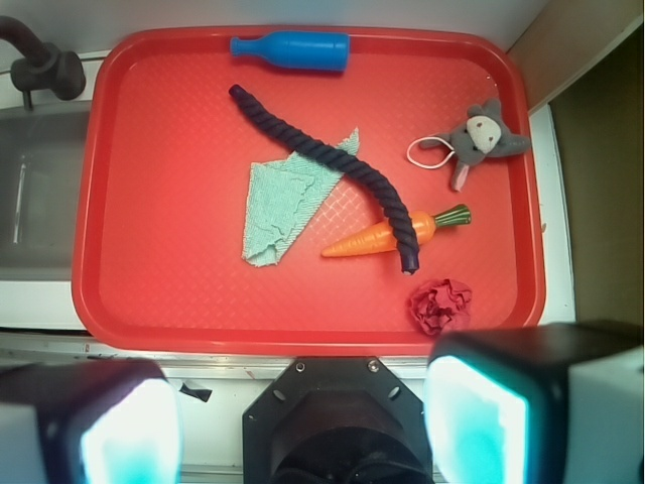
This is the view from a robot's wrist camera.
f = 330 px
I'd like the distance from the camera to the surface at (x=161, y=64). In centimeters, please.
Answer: 31.6 cm
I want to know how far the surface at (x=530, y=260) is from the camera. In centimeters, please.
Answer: 28.8 cm
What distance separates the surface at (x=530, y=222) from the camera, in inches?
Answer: 11.4 in
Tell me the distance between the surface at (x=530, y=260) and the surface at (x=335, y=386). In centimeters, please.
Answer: 20.5 cm
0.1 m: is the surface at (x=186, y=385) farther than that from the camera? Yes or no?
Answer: Yes
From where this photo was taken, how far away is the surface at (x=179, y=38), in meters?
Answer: 0.307 m
